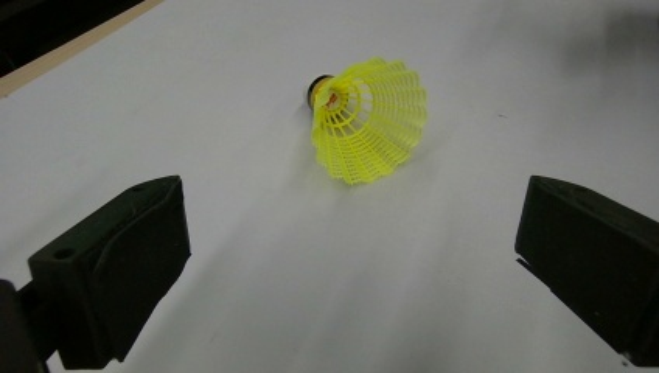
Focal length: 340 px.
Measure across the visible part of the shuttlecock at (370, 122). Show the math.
True span ≈ 6.1 cm
Edge pixels: (353, 64), (386, 174)
Apparent span = √((386 − 353)² + (174 − 64)²) = 115 px
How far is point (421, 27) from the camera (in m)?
0.294
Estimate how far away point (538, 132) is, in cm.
19.6
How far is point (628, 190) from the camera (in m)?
0.165
